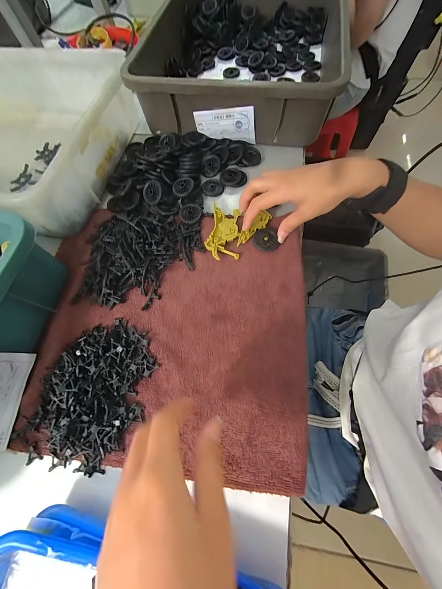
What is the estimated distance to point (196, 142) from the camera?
1.296 feet

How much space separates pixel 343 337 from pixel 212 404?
284 millimetres

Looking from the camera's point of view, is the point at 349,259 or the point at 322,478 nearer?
the point at 322,478

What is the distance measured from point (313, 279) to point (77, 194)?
93.8 centimetres

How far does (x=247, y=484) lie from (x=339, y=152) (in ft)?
5.02

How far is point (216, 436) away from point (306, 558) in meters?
1.02

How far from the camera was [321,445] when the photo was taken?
353 mm

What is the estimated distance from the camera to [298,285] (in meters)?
0.29

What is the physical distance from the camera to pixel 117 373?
26.2 centimetres

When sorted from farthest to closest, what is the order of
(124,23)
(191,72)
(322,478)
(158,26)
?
(124,23) → (191,72) → (158,26) → (322,478)

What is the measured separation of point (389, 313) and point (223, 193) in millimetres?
357

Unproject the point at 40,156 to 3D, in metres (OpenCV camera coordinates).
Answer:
(-0.361, -0.276, 0.430)

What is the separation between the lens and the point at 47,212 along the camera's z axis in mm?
299

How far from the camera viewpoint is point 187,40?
1.687ft

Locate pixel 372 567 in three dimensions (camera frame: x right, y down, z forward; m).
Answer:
(0.500, 0.901, 0.710)

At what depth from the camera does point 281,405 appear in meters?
0.25

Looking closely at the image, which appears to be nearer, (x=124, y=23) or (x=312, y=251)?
(x=124, y=23)

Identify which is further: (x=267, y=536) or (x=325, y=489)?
(x=325, y=489)

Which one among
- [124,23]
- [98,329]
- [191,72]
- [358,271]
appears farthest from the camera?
[358,271]

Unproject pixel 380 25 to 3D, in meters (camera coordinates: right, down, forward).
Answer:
(0.481, -0.811, 0.649)

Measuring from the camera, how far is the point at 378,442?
0.806 ft

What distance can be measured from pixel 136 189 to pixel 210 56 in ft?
1.49

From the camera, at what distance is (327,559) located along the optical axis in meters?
0.74
